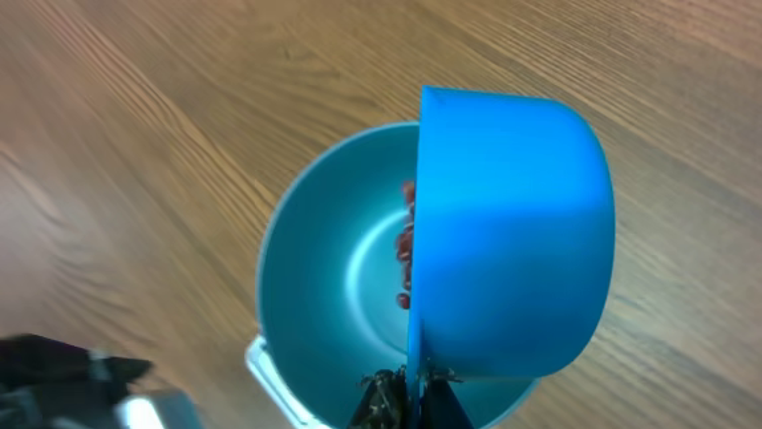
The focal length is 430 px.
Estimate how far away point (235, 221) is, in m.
0.376
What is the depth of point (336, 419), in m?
0.221
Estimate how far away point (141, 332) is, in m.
0.380
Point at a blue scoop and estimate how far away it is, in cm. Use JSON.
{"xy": [514, 193], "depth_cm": 9.6}
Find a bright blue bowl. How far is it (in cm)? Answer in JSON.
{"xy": [328, 271], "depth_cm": 28.6}
